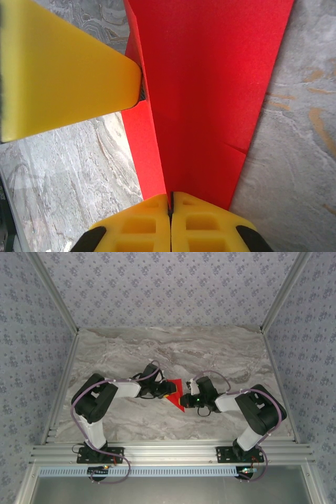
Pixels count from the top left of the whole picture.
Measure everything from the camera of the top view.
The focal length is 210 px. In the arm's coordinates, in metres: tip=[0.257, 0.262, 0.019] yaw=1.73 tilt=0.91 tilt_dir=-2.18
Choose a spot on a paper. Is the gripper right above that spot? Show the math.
Paper: pixel (205, 89)
Where the gripper would land: (180, 201)
Error right in the image ≈ 0.018 m
Error up in the image ≈ 0.051 m
Image right, in the arm's axes = (cos(yaw), sin(yaw)) = (cos(1.73), sin(1.73)) = (-0.159, 0.987)
Image up, in the arm's axes = (-sin(yaw), cos(yaw)) = (-0.987, -0.159)
Move = error right × image right + error up × image up = 0.018 × (-0.159, 0.987) + 0.051 × (-0.987, -0.159) = (-0.053, 0.010) m
New position = tip + move = (0.257, 0.262) + (-0.053, 0.010) = (0.204, 0.272) m
Distance to move = √((-0.053)² + 0.010²) = 0.054 m
Lined up (within 0.02 m)? 0.054 ≥ 0.02, so no
